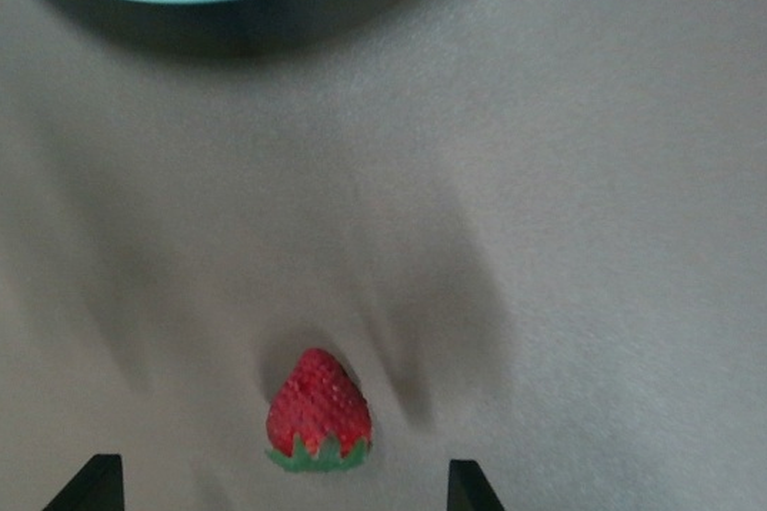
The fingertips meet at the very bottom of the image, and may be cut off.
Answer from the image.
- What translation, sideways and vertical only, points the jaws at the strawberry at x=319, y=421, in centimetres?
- Right by 1.0 cm and up by 2.2 cm.
